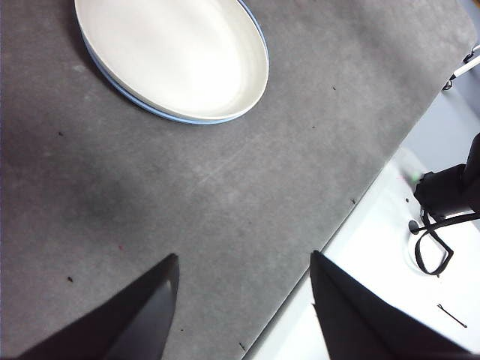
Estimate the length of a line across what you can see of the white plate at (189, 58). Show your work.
Physical span ~ 18.8 cm
Opposite edges: (95, 61), (268, 61)
Span in the image = 268 - 95 = 173 px
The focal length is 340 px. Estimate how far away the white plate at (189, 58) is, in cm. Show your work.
Distance = focal length * physical span / span in the image = 340 * 18.8 / 173 = 36.9 cm
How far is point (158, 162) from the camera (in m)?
0.327
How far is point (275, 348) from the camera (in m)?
0.325
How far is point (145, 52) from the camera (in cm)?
35.1
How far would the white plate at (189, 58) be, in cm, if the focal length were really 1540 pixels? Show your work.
Distance = focal length * physical span / span in the image = 1540 * 18.8 / 173 = 167.4 cm
